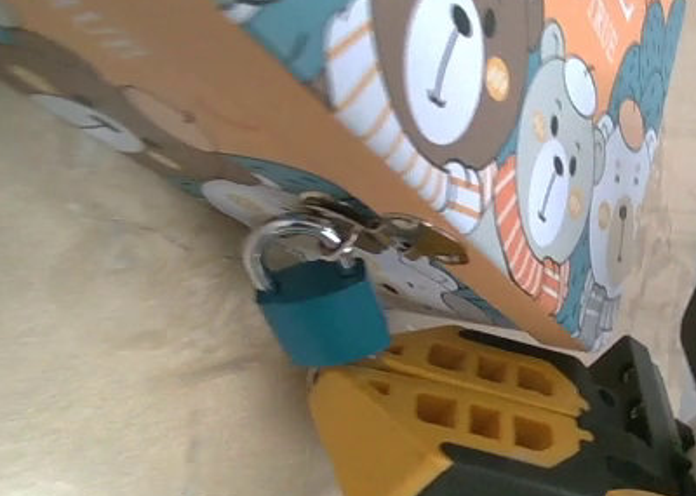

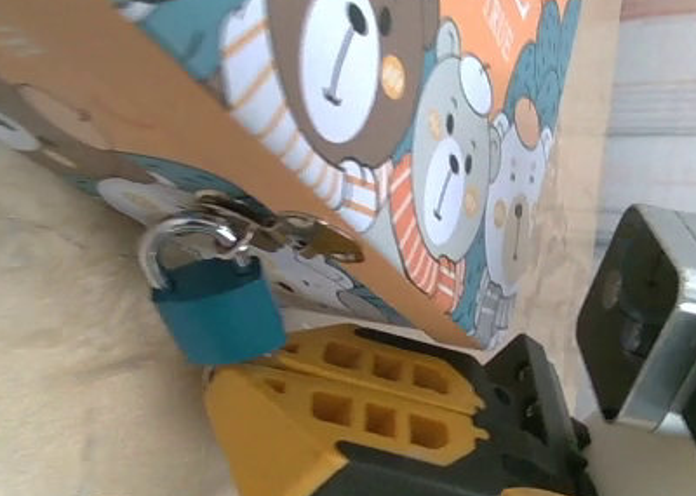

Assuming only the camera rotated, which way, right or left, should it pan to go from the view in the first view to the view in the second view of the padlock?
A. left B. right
B

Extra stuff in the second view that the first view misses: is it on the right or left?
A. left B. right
B

